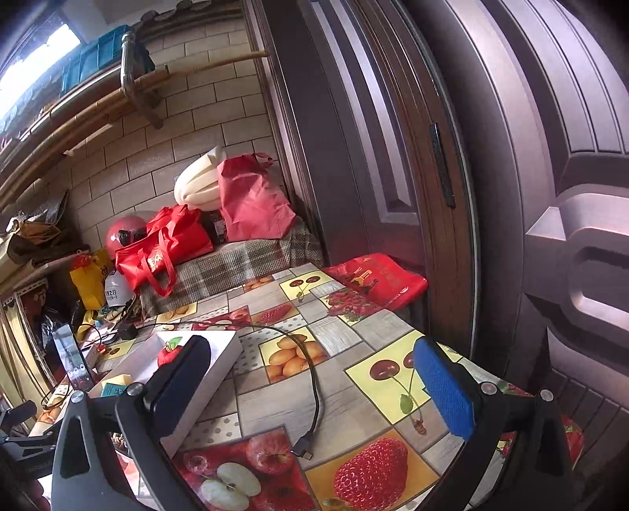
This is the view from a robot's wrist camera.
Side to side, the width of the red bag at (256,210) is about 9 inches.
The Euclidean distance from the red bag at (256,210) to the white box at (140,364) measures 24 inches.
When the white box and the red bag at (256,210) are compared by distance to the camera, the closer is the white box.
